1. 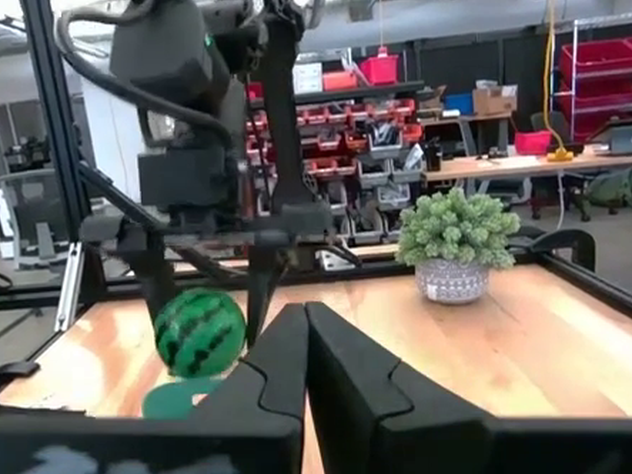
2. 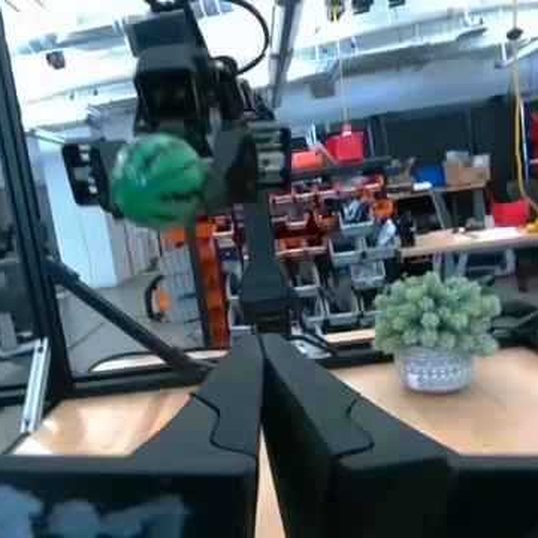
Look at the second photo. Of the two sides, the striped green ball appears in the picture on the left.
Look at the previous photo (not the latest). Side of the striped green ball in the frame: left.
